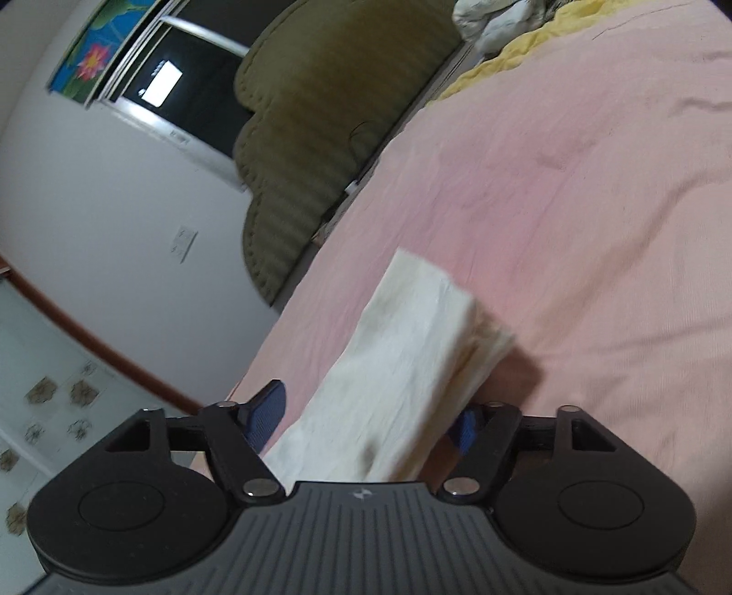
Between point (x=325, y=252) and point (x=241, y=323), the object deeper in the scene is point (x=241, y=323).
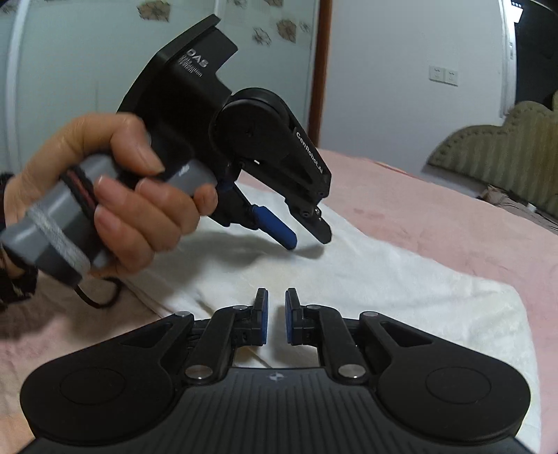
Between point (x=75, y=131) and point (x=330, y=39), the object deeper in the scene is point (x=330, y=39).
